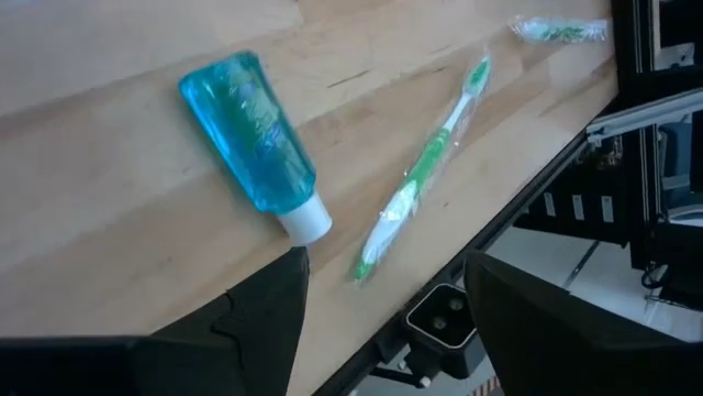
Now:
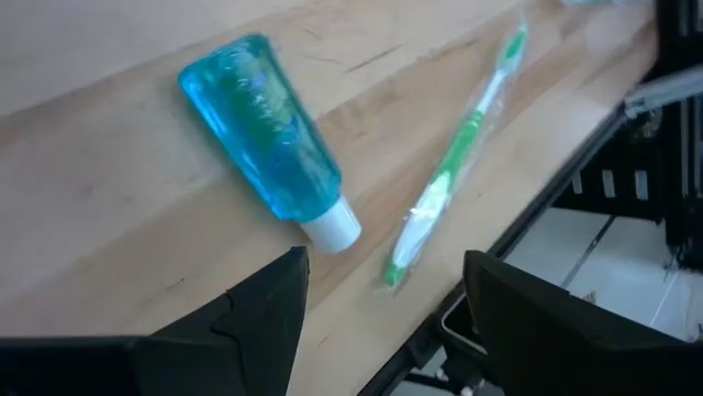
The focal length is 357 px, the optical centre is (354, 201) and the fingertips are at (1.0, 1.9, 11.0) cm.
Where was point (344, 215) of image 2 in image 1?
[317, 211]
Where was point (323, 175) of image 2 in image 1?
[300, 174]
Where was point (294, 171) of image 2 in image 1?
[274, 169]
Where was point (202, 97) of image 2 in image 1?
[198, 101]
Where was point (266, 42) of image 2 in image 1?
[256, 58]
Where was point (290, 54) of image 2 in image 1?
[277, 70]
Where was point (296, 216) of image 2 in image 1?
[274, 208]
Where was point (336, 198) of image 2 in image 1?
[310, 195]
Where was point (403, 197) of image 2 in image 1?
[373, 200]
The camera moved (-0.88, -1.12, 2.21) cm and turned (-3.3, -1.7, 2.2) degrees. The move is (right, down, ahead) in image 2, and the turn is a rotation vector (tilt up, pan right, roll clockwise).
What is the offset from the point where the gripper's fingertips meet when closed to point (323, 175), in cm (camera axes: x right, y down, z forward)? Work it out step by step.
In image 1: (300, 174)
Lens distortion: small
Corrected for the turn = (300, 174) rotated by (3.3, 1.7, -2.2) degrees = (309, 155)
Shift in y = 155 - 175 = -20 px
Pixels from centre = 155 - 201 = -46 px
Depth = (focal length * move down - pixels from centre * move ahead) / shift = (357 * (-1.12) - (-46) * 2.21) / (-20) = (-399.84 - (-101.66)) / (-20) = -298.18 / (-20) = 14.9 cm
Right of the camera = (x - centre x) * depth / focal length = (323 - 354) * 14.9 / 357 = -1.3 cm
Down from the camera = (y - centre y) * depth / focal length = (175 - 201) * 14.9 / 357 = -1.1 cm
Offset = (right, down, depth) - fingertips = (-1.3, -1.1, 14.9) - (1.0, 1.9, 11.0) = (-2.3, -3.0, 3.9) cm
Would the fingertips close on that exact spot? no
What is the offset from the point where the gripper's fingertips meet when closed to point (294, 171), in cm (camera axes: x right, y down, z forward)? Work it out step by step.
In image 1: (274, 169)
Lens distortion: small
Corrected for the turn = (274, 169) rotated by (3.3, 1.7, -2.2) degrees = (283, 151)
Shift in y = 151 - 171 = -20 px
Pixels from centre = 151 - 201 = -50 px
Depth = (focal length * move down - pixels from centre * move ahead) / shift = (357 * (-1.12) - (-50) * 2.21) / (-20) = (-399.84 - (-110.5)) / (-20) = -289.34 / (-20) = 14.5 cm
Right of the camera = (x - centre x) * depth / focal length = (294 - 354) * 14.5 / 357 = -2.4 cm
Down from the camera = (y - centre y) * depth / focal length = (171 - 201) * 14.5 / 357 = -1.2 cm
Offset = (right, down, depth) - fingertips = (-2.4, -1.2, 14.5) - (1.0, 1.9, 11.0) = (-3.4, -3.1, 3.5) cm
Would the fingertips close on that exact spot? no
